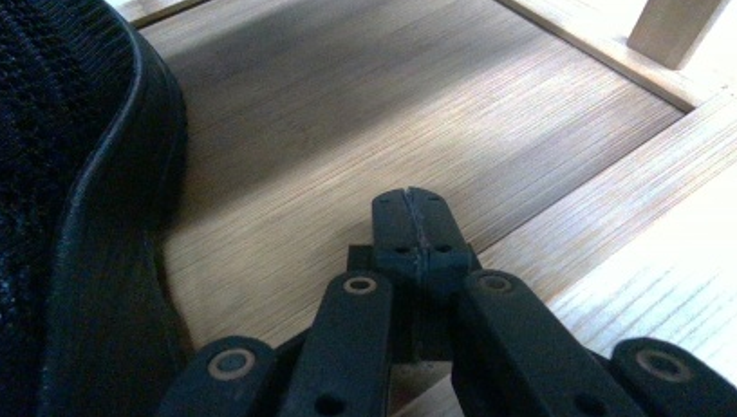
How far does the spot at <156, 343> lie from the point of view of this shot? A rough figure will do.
8 centimeters

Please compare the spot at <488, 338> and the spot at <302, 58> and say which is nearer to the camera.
the spot at <488, 338>

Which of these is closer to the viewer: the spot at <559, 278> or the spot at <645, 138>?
the spot at <559, 278>

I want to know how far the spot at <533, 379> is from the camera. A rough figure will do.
5 centimeters

